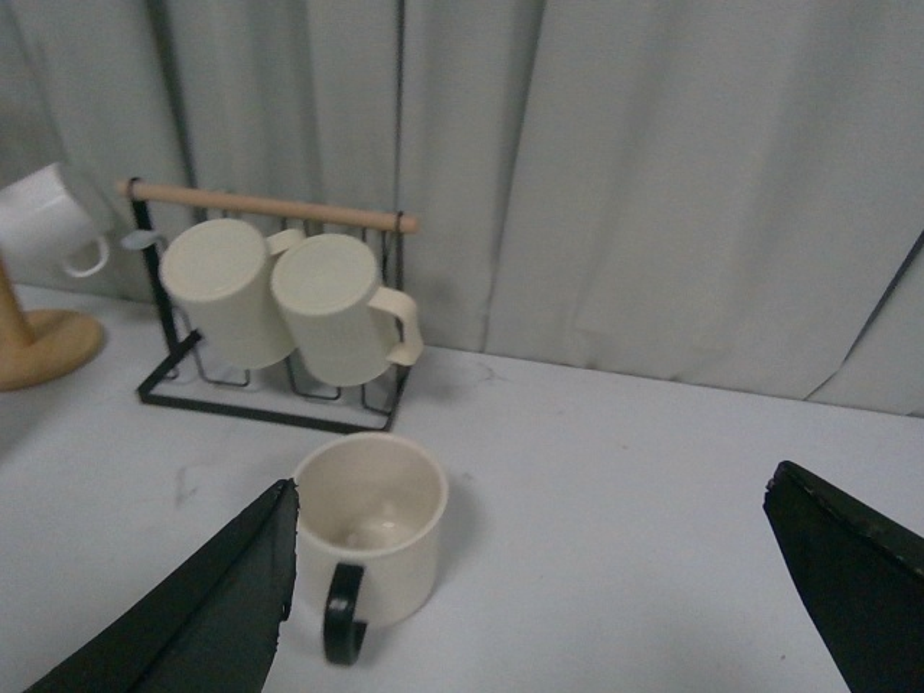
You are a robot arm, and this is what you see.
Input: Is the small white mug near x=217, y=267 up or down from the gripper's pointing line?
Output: down
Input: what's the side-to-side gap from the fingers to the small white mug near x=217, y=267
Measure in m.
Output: 0.179 meters left
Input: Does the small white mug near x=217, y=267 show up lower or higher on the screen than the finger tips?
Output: higher
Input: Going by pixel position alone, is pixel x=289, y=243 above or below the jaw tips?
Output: above
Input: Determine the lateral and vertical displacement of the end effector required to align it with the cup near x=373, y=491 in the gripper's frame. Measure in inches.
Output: 2.9 inches left, 8.8 inches down
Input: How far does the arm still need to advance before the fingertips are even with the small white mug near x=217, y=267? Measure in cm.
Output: 29.8 centimeters
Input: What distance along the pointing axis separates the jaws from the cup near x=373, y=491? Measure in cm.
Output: 23.2 centimeters
